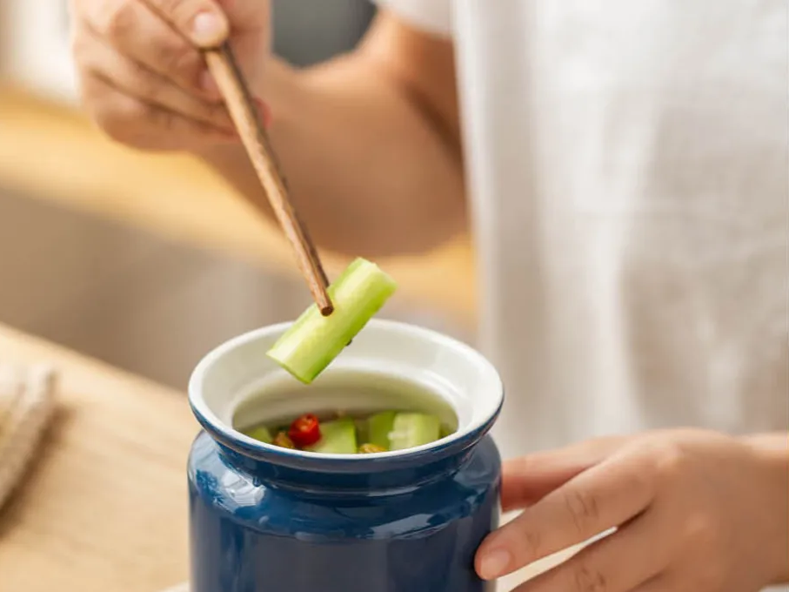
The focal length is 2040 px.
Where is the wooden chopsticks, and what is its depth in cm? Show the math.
Location: (269, 168)
Opposite edges: (217, 50), (329, 312)
Size in the image = √((329 − 217)² + (312 − 50)²) = 285 px
Actual size ≈ 9.8 cm
Depth = focal length × actual size ÷ size in the image = 2040 × 9.8 ÷ 285 = 70.1 cm
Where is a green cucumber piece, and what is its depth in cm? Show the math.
Location: (334, 326)
Opposite edges: (286, 368), (381, 271)
Size in the image = √((381 − 286)² + (368 − 271)²) = 136 px
Actual size ≈ 4.5 cm
Depth = focal length × actual size ÷ size in the image = 2040 × 4.5 ÷ 136 = 67.5 cm
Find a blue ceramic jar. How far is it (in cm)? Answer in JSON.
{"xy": [337, 540], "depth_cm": 63.8}
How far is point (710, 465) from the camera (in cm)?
73.4
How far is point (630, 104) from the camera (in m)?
0.947
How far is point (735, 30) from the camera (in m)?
0.904
